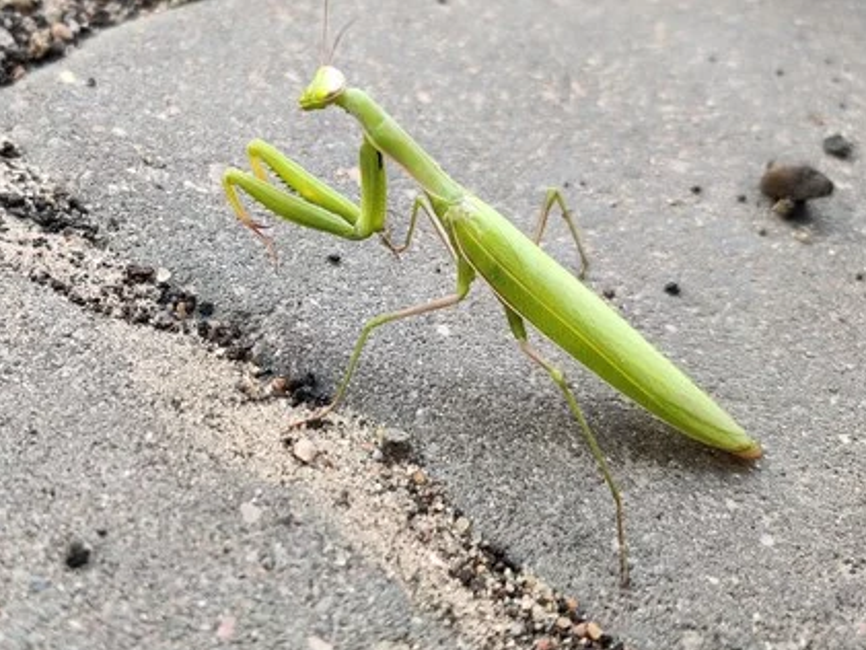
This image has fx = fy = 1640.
Operator: Length of the green praying mantis located at x=486, y=260 in inches? Just the number.
Robot: 2.5
